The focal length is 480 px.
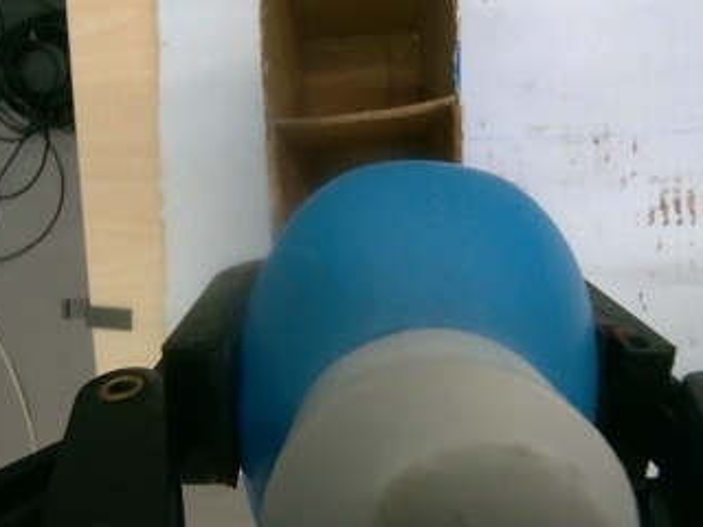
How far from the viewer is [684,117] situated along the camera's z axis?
0.393 metres

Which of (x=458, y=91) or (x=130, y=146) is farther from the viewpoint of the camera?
(x=130, y=146)

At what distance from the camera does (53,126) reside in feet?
3.503

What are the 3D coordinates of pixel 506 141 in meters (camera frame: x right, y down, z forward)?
(0.130, -0.103, 0.403)

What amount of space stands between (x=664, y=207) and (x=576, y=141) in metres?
0.092

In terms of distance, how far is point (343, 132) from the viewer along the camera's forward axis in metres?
0.284

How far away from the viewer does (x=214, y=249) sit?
0.435m

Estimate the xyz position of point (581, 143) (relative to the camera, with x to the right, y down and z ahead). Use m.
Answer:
(0.192, -0.100, 0.399)

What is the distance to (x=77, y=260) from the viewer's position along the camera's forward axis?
1.115 meters

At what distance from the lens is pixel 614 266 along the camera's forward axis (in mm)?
406

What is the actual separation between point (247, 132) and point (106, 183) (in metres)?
0.145

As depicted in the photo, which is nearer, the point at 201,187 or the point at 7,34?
the point at 201,187

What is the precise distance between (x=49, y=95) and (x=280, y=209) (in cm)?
107.6

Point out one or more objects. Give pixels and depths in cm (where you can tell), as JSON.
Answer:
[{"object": "box", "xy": [365, 75], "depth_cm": 40.1}, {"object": "white cap", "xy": [453, 440]}]

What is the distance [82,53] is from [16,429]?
115.8 centimetres

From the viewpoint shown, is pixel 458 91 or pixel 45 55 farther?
pixel 45 55

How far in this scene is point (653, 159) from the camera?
0.397 meters

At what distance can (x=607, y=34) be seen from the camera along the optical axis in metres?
0.392
